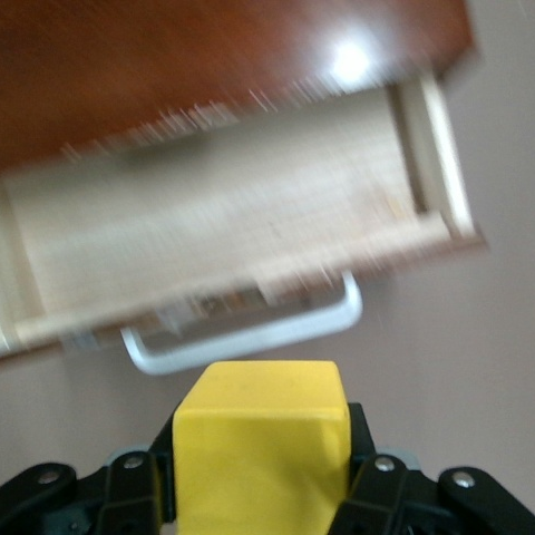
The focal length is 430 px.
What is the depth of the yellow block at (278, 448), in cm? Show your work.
Physical span ≈ 5.0 cm
Opposite edges: (174, 448), (349, 448)
Span in pixels = 349 - 174 = 175 px
Distance from the camera = focal length · physical span / span in pixels = 430 · 5.0 / 175 = 12.3 cm
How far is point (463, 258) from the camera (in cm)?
46.1
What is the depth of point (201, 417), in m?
0.122
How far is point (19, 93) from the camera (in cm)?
23.7
